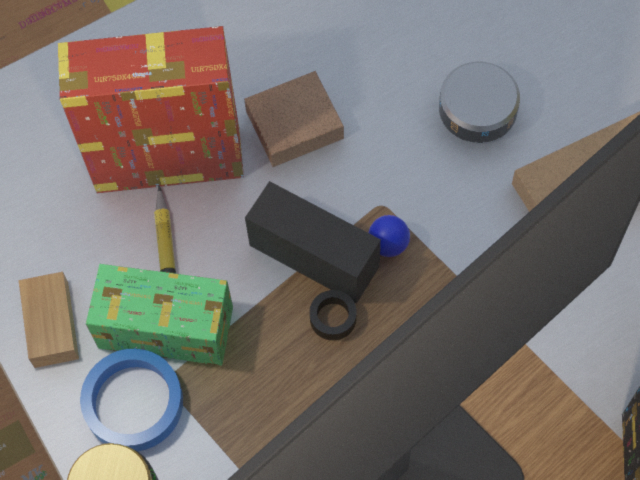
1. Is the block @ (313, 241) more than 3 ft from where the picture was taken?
Yes
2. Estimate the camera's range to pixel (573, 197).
3 ft
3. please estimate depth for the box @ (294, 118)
5 ft
